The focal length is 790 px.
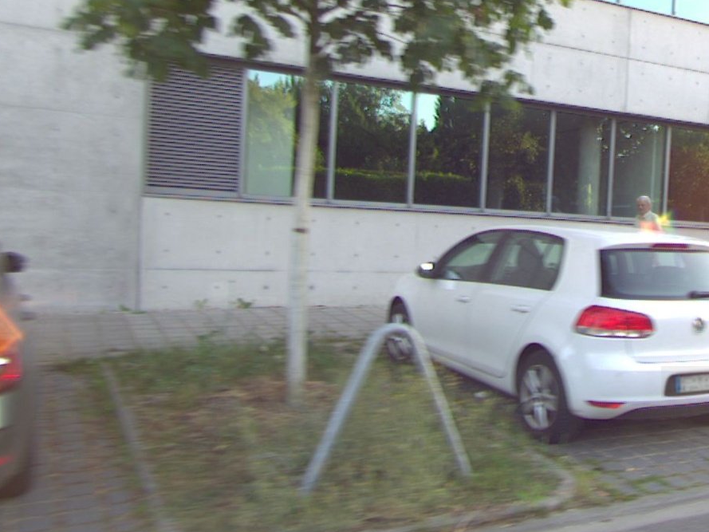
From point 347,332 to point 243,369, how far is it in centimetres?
206

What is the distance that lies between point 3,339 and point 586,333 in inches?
126

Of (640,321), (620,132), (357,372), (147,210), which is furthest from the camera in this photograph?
(620,132)

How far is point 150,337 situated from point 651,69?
9320 mm

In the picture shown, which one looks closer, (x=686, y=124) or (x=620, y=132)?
(x=686, y=124)

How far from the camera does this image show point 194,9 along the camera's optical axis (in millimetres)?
4887

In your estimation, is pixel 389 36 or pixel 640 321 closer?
pixel 640 321

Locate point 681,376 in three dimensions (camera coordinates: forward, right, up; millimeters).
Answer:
(4874, 2131, -706)

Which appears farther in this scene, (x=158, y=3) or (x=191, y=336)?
(x=191, y=336)

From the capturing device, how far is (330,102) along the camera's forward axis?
11537 millimetres

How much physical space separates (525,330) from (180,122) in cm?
690

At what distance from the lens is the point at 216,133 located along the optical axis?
11112 millimetres

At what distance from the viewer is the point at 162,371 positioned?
6.87m

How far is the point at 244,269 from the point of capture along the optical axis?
36.2 ft

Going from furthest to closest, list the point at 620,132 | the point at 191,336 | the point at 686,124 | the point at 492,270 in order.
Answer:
the point at 620,132
the point at 686,124
the point at 191,336
the point at 492,270

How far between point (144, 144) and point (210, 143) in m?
0.81

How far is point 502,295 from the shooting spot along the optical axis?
580cm

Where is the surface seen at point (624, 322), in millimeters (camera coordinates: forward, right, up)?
(4969, 1765, -366)

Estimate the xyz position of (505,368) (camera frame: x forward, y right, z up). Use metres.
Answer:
(5.79, 1.12, -0.73)

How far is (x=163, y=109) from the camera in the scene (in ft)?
35.6

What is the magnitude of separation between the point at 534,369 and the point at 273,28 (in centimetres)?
276

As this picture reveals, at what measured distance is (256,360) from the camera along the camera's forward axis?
23.7 feet

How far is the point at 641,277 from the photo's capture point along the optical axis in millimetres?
5078
